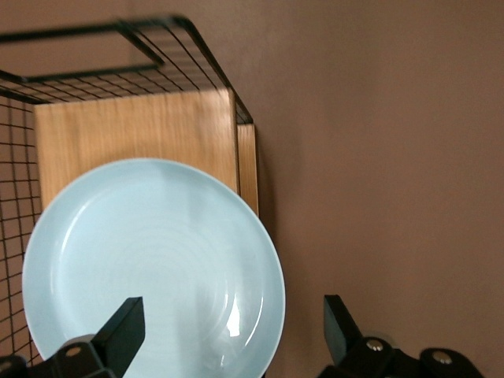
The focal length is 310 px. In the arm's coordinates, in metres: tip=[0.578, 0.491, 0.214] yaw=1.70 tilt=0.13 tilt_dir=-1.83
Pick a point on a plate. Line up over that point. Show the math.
Plate: pixel (151, 228)
Going straight down, the gripper lands at: (245, 273)
Offset right in the image ~ -0.068 m
Offset up in the image ~ 0.030 m
Image right, in the arm's axes = (cos(yaw), sin(yaw)) = (cos(1.70), sin(1.70)) = (-0.129, 0.992)
Image up, in the arm's axes = (-sin(yaw), cos(yaw)) = (-0.992, -0.129)
Move = offset right * image right + offset up * image up = -0.068 * (-0.129, 0.992) + 0.030 * (-0.992, -0.129) = (-0.021, -0.071) m
Goal = tip + move = (0.578, 0.491) + (-0.021, -0.071) = (0.557, 0.420) m
Distance to move = sqrt((-0.021)**2 + (-0.071)**2) = 0.074 m
Lined up to begin with (within 0.02 m)? 0.074 >= 0.02, so no
